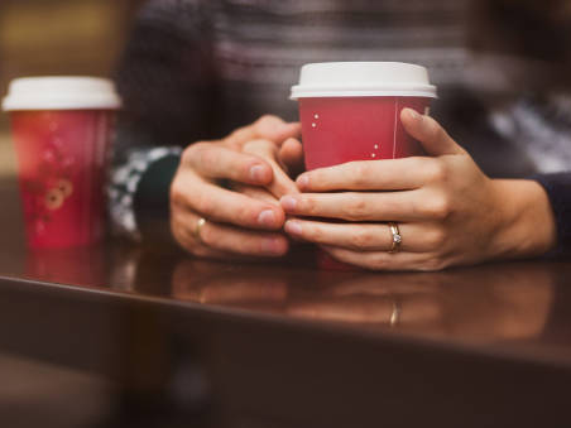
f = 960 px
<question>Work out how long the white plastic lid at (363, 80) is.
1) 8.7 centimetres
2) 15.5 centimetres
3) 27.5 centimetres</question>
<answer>1</answer>
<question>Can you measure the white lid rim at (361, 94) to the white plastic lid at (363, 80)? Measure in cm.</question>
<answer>0.9 centimetres.</answer>
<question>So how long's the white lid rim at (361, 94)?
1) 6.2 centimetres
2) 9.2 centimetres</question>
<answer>2</answer>
